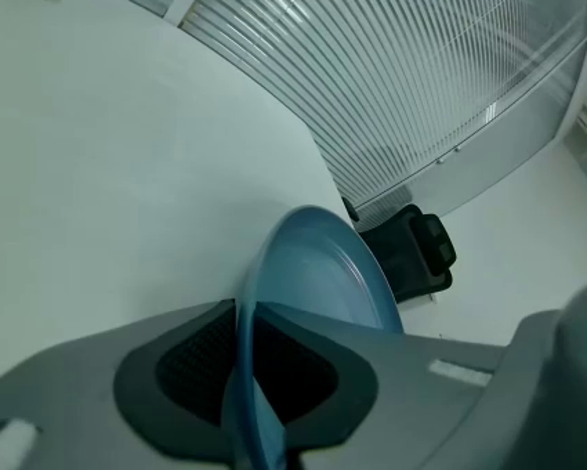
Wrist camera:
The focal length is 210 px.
What's the length of the vector from the surface at (416, 176) to the surface at (408, 243)?
[a] 41.3 cm
[b] 27.9 cm
=> a
Depth of the surface at (416, 176) from the viewer?
[a] 351.9 cm
[b] 190.8 cm
[c] 56.1 cm
[d] 103.5 cm
=> d
What distance is the surface at (265, 179) from the camera at?
[a] 40.4 cm
[b] 22.5 cm
[c] 72.3 cm
[d] 129.6 cm
=> b
From this vantage point, how far off is the surface at (420, 217)?
[a] 61.8 cm
[b] 126.9 cm
[c] 181.8 cm
[d] 88.5 cm
=> b
Along the viewing direction, how far away is the surface at (301, 217)?
[a] 19.5 cm
[b] 12.6 cm
[c] 30.2 cm
=> a
Guess how far the surface at (242, 202) is from the lens.
[a] 8.4 cm
[b] 17.5 cm
[c] 36.2 cm
=> b
What's the z-distance of the surface at (408, 243) from the camera?
[a] 125.3 cm
[b] 239.4 cm
=> a
